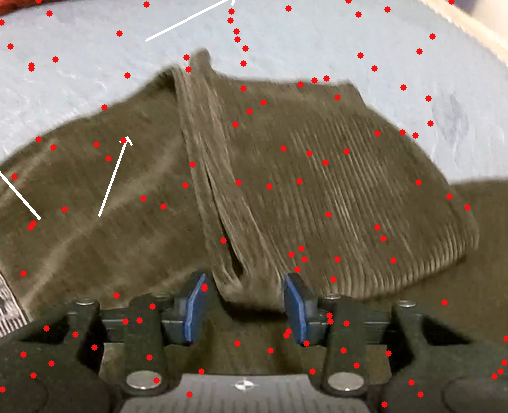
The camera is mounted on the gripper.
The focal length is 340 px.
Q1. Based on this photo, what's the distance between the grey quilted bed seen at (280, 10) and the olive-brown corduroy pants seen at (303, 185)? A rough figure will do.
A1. Looks like 545 mm.

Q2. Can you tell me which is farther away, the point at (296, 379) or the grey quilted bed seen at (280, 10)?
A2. The grey quilted bed seen at (280, 10) is deeper.

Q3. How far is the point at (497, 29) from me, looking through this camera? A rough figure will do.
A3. 1032 mm, roughly.

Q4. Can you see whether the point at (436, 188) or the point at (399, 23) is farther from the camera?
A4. It's the point at (399, 23).

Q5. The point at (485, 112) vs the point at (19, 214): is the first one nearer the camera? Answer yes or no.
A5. no

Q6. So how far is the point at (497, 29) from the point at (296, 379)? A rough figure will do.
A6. Around 1608 mm, point to point.

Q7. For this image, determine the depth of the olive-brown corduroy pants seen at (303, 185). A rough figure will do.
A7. It's roughly 251 mm from the lens.

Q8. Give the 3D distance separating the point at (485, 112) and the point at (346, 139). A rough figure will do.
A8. About 430 mm apart.

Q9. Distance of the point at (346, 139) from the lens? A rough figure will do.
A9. The depth is 291 mm.

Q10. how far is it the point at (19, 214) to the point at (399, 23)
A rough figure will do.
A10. They're about 887 mm apart.

